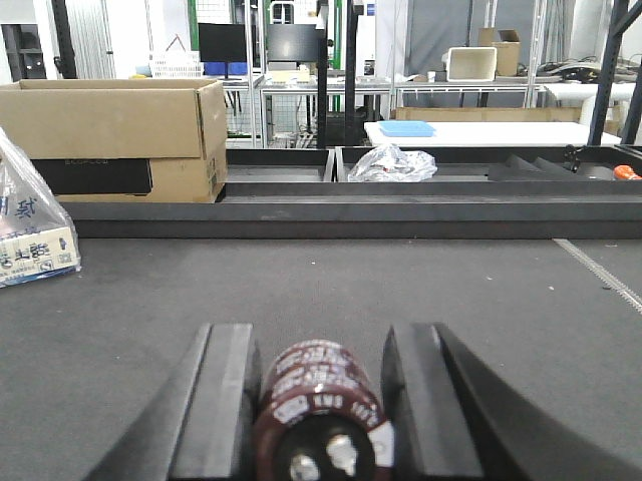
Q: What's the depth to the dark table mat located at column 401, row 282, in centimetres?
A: Approximately 79.7 centimetres
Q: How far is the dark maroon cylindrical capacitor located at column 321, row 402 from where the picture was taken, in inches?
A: Approximately 3.5 inches
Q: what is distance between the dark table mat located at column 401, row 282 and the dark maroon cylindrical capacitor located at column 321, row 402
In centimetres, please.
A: Approximately 72.4 centimetres
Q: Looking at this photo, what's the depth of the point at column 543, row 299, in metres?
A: Approximately 0.744 metres
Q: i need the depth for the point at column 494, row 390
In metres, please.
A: Approximately 0.087 metres
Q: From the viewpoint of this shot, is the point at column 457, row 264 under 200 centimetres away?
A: Yes
